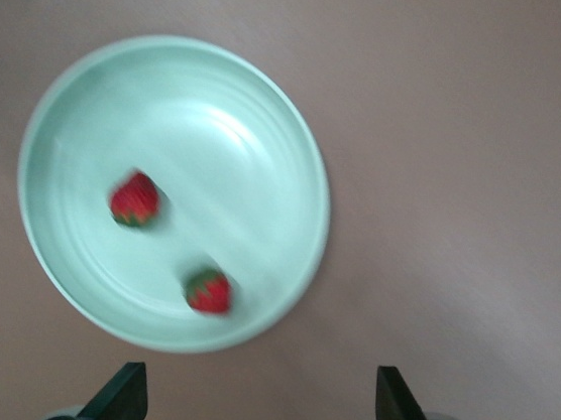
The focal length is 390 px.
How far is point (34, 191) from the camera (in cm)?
25.7
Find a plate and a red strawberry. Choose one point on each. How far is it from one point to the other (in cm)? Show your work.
Plate: at (175, 109), depth ≈ 25.6 cm
Red strawberry: at (134, 199), depth ≈ 25.1 cm
Offset in the image plane ≈ 6.5 cm
Depth offset = 25.6 − 25.1 = 0.5 cm
Distance = √(offset in the image plane² + depth offset²) = √(6.5² + 0.5²) = 6.5 cm
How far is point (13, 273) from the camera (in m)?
0.292
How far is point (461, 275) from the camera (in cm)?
27.7
